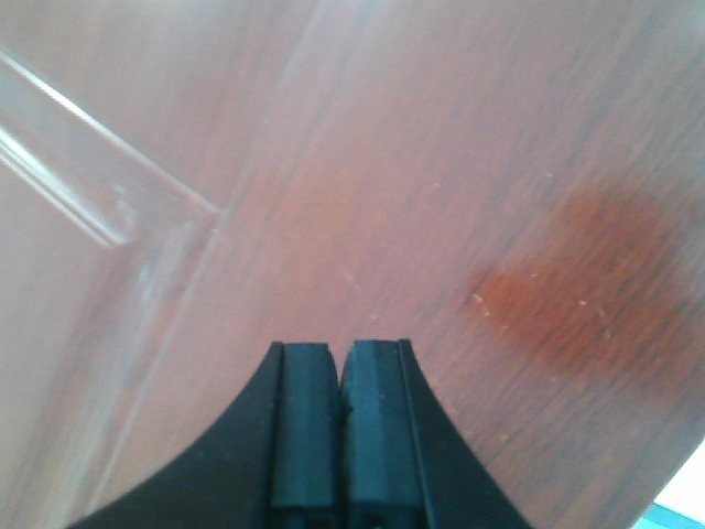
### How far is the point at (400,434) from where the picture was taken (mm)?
I'd say 84 mm.

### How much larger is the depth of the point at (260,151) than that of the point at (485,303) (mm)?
Close to 36 mm.

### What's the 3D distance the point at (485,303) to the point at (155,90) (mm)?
roughly 159 mm

